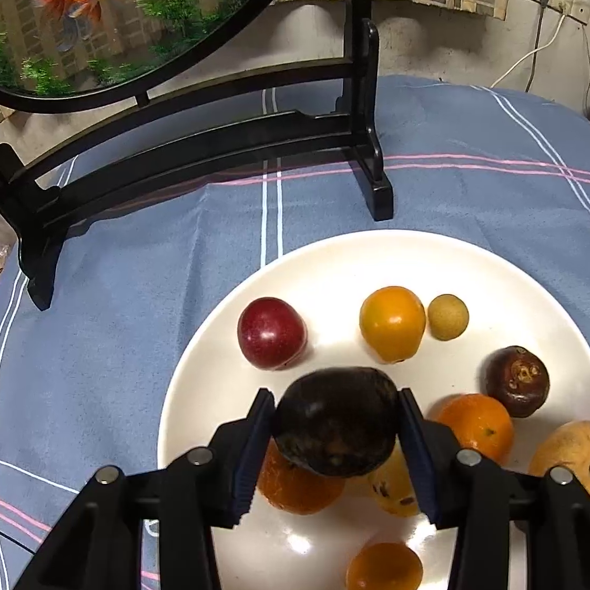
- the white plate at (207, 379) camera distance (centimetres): 16.7
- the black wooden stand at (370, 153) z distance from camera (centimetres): 23.1
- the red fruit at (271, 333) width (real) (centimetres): 3.8
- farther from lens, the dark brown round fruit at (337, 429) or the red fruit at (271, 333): red fruit
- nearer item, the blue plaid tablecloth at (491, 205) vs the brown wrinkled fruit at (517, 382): brown wrinkled fruit
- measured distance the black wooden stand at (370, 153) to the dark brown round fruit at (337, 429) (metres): 0.213
